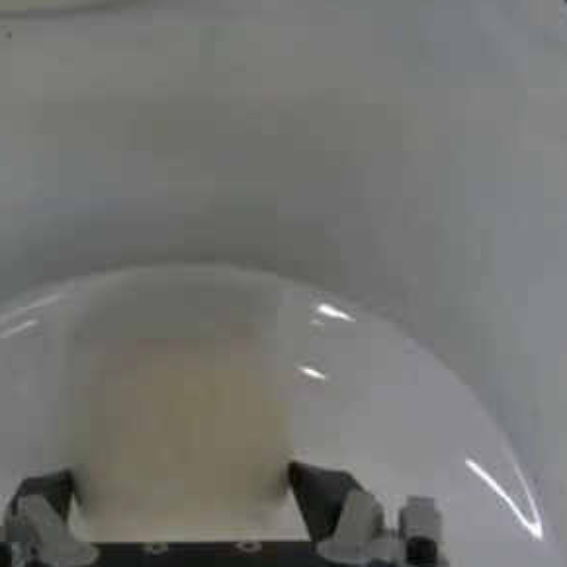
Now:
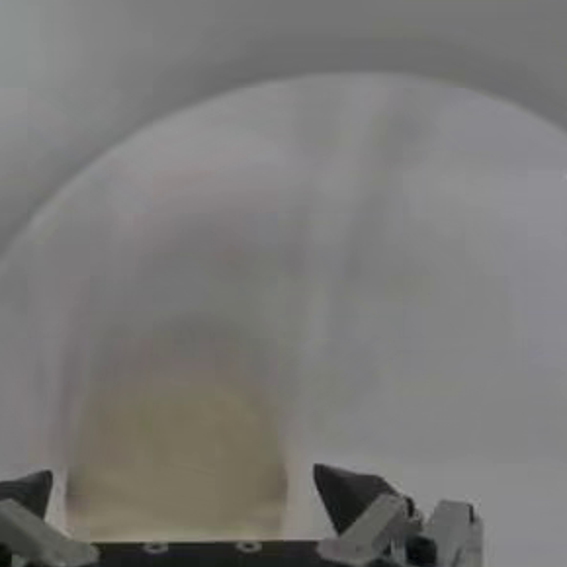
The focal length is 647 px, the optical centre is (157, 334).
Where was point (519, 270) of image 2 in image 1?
[325, 425]
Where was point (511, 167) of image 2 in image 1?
[300, 333]
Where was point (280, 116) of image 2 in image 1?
[61, 314]
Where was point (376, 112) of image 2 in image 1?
[159, 298]
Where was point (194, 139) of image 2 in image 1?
out of view
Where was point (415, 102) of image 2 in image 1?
[196, 285]
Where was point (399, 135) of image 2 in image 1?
[187, 316]
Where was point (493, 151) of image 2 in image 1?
[281, 321]
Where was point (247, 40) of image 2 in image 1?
[34, 225]
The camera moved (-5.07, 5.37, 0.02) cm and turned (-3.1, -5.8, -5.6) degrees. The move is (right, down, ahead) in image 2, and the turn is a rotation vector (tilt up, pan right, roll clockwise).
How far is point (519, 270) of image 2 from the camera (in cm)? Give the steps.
In image 1: (325, 425)
Lens distortion: small
Without the rotation = (325, 425) rotated by (3.1, 5.8, 5.6) degrees = (387, 411)
Disparity in y = 411 - 270 = 141 px
Pixels from centre = 411 - 334 = 77 px
Depth = (focal length * move down - pixels from centre * move ahead) / disparity = (647 * 5.37 - 77 * 0.02) / 141 = (3474.39 - 1.54) / 141 = 3472.85 / 141 = 24.6 cm
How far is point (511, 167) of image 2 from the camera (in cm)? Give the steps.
In image 1: (300, 333)
Lens distortion: small
Without the rotation = (300, 333) rotated by (3.1, 5.8, 5.6) degrees = (372, 315)
Disparity in y = 315 - 167 = 148 px
Pixels from centre = 315 - 334 = -19 px
Depth = (focal length * move down - pixels from centre * move ahead) / disparity = (647 * 5.37 - (-19) * 0.02) / 148 = (3474.39 - (-0.38)) / 148 = 3474.77 / 148 = 23.5 cm
